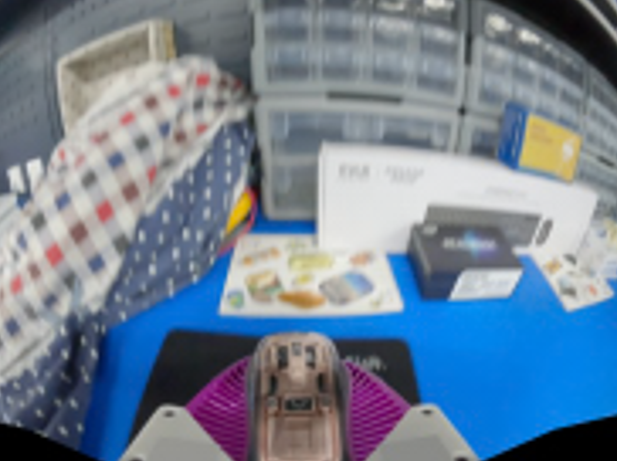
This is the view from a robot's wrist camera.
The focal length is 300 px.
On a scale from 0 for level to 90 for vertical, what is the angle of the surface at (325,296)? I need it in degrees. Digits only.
1
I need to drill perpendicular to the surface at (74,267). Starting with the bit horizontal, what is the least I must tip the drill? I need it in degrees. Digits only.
5
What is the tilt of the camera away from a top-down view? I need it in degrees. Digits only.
56
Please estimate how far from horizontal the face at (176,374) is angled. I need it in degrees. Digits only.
0
